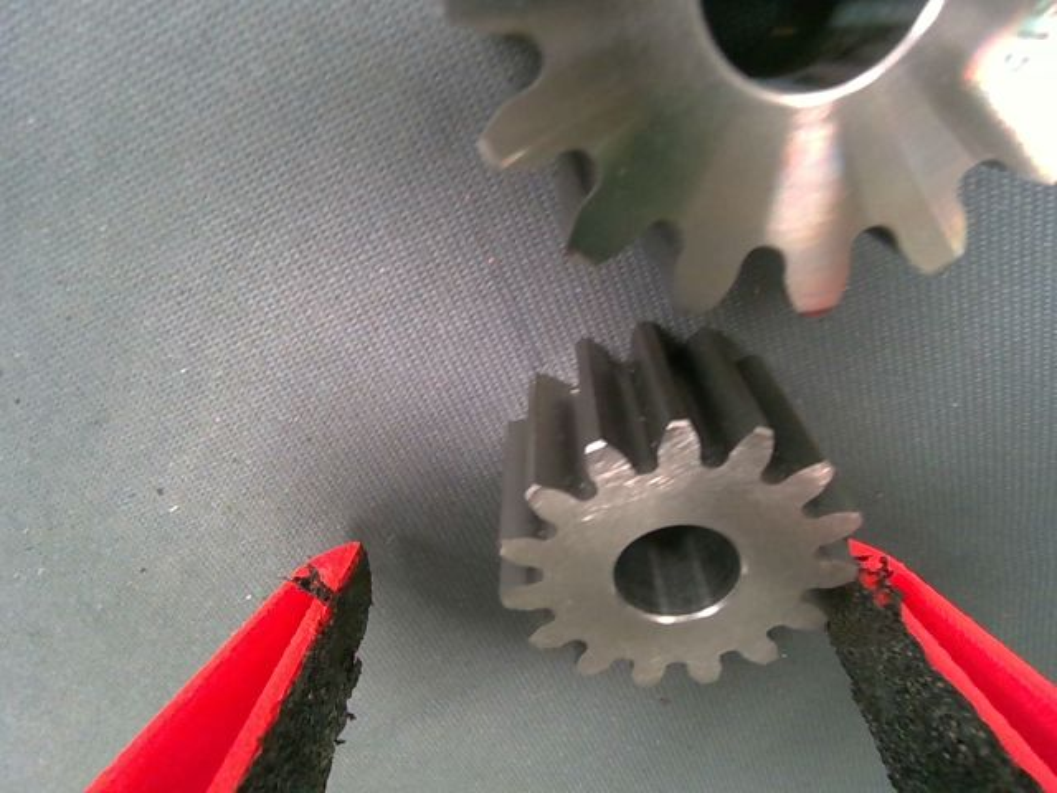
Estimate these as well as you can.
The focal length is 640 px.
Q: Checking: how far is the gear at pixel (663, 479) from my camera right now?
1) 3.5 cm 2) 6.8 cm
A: 2
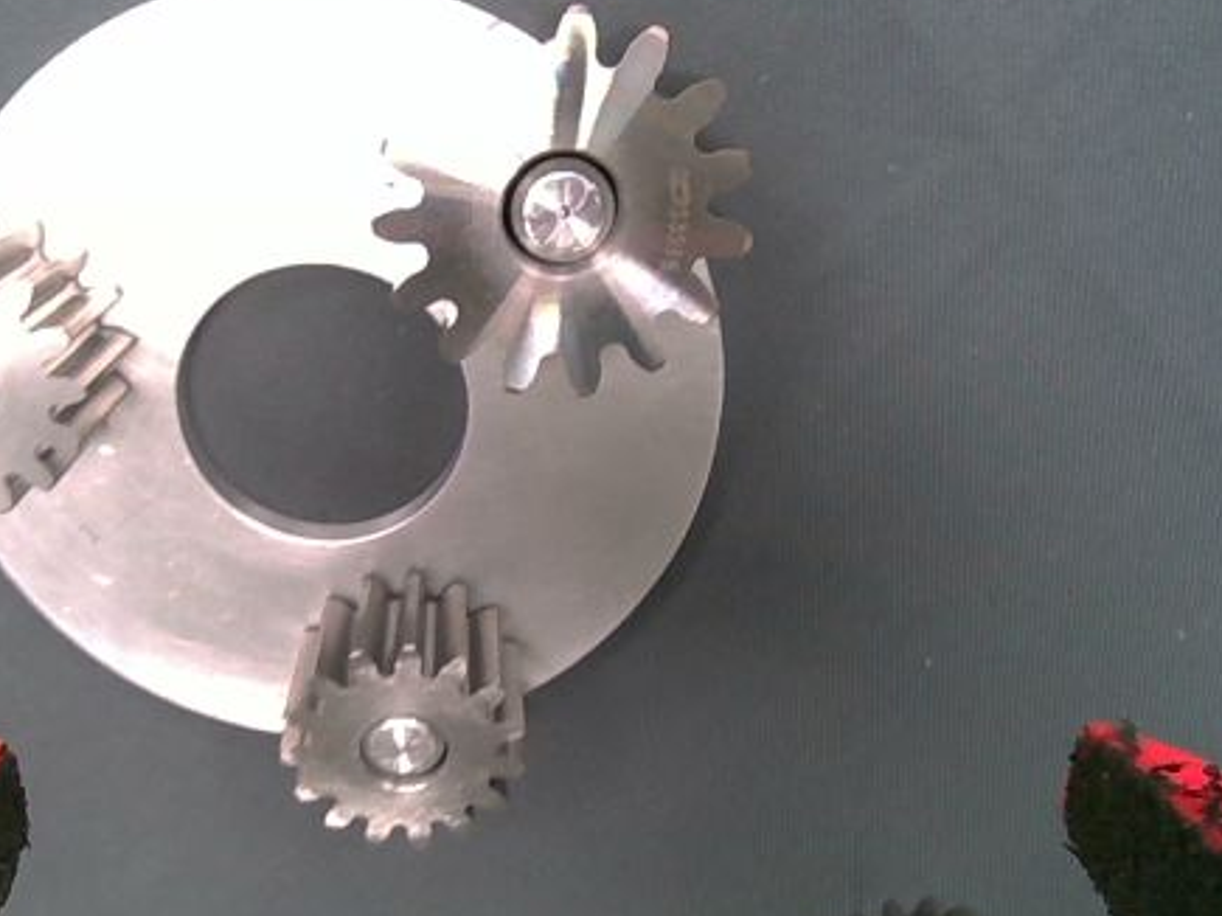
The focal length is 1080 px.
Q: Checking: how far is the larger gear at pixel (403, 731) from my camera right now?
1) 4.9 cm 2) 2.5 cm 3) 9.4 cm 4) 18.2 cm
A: 4
